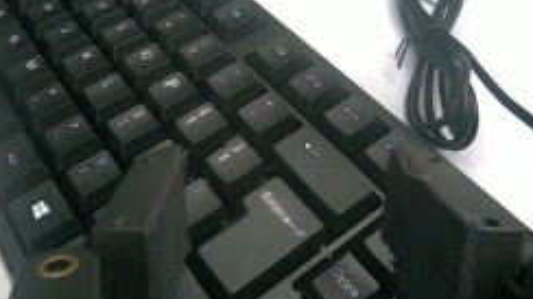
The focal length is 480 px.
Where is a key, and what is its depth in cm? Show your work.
Position in the image: (313, 166)
Endpoints: (288, 137), (359, 217)
Apparent span = sqrt((359 - 288)**2 + (217 - 137)**2) = 107 px
Actual span ~ 3.4 cm
Distance = focal length * actual span / apparent span = 480 * 3.4 / 107 = 15.3 cm
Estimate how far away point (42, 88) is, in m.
0.173
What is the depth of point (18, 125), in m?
0.164
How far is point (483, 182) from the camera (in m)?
0.169
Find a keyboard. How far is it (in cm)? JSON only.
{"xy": [114, 57], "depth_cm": 18.0}
